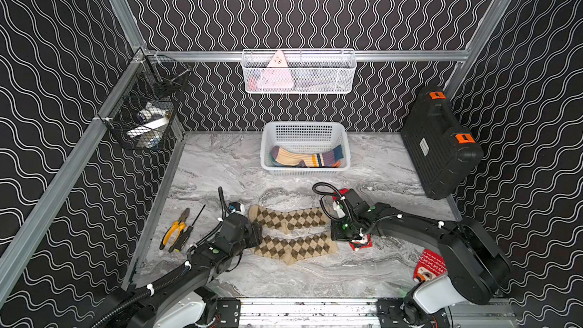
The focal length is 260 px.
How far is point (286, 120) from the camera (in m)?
1.220
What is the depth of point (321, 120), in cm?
121.5
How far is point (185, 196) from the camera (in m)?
1.018
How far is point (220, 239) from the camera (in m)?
0.678
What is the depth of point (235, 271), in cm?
84.4
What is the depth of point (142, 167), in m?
0.968
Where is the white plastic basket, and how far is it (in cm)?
(292, 149), 115.8 cm
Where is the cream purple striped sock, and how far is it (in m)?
(279, 155), 1.104 m
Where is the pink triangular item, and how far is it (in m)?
(277, 75), 0.878 m
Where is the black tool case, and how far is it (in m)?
(434, 147), 0.935 m
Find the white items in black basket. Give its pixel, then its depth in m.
(149, 131), 0.744 m
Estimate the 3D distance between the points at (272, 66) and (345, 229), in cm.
60.0
